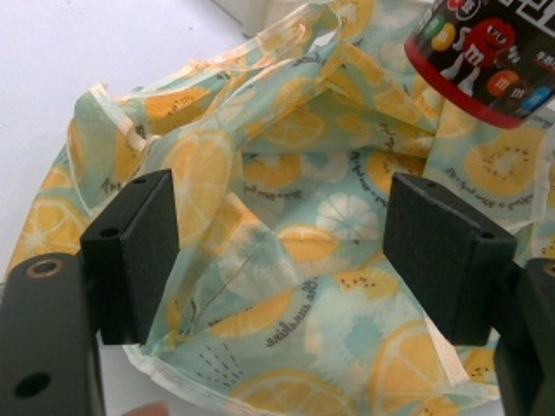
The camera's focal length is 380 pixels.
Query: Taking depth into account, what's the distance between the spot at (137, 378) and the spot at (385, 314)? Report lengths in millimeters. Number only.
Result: 110
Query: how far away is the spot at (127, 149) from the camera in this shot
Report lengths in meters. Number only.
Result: 0.182
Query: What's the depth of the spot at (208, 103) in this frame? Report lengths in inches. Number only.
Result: 9.1
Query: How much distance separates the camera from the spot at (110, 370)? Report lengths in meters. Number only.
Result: 0.161
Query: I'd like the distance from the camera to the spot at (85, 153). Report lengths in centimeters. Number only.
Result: 17.6
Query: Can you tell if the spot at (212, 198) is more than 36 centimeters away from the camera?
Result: Nope
